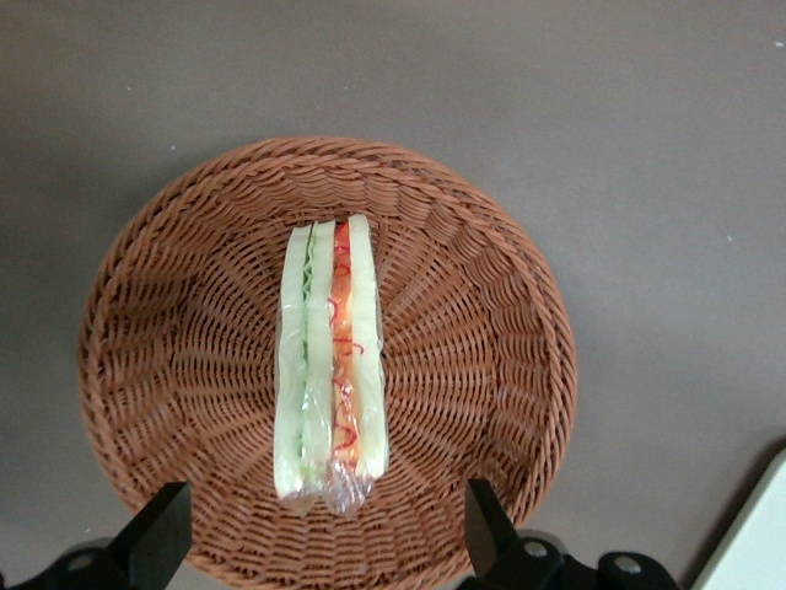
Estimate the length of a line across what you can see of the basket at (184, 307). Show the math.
True span ≈ 28.5 cm
Edge pixels: (77, 363), (575, 363)
Span in pixels = 575 - 77 = 498 px
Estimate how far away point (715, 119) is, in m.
0.303
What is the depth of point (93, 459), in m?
0.339
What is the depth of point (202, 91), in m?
0.293
